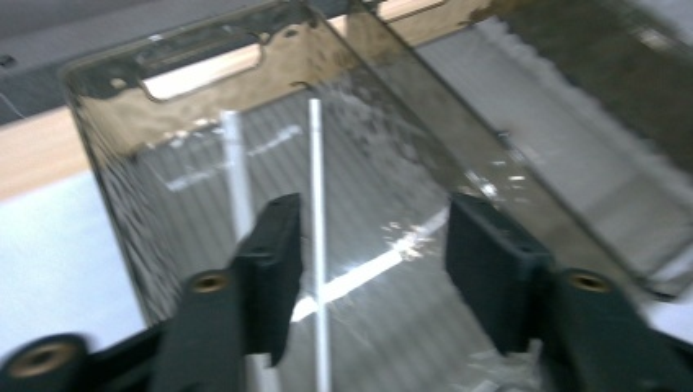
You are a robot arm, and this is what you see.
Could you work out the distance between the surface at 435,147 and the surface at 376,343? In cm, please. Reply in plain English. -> Close to 11.4 cm.
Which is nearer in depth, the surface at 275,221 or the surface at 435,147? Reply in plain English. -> The closer one is the surface at 275,221.
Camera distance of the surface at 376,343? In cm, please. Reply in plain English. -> Roughly 20.0 cm from the viewpoint.
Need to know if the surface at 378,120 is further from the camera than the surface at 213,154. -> No
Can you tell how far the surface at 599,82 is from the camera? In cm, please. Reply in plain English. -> 27.8 cm from the camera.
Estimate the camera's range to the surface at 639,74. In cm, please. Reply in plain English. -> It's 25.1 cm away.
